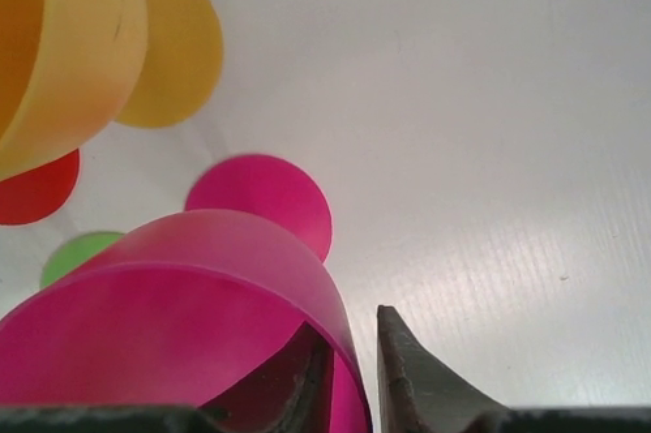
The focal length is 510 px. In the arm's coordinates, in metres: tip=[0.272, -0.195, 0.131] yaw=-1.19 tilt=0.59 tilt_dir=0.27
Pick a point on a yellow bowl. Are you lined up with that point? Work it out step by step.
Yellow bowl: pixel (84, 35)
Going straight down, the gripper lands at: (339, 224)
Error right in the image ≈ -0.050 m
Error up in the image ≈ 0.073 m
Image right, in the arm's axes = (cos(yaw), sin(yaw)) = (cos(-1.19), sin(-1.19)) = (0.372, -0.928)
Image up, in the arm's axes = (-sin(yaw), cos(yaw)) = (0.928, 0.372)
Move = error right × image right + error up × image up = -0.050 × (0.372, -0.928) + 0.073 × (0.928, 0.372) = (0.049, 0.074) m
Goal = tip + move = (0.272, -0.195) + (0.049, 0.074) = (0.321, -0.121) m
Distance to move = √(0.049² + 0.074²) = 0.089 m
Lined up (within 0.02 m)? 0.089 ≥ 0.02, so no
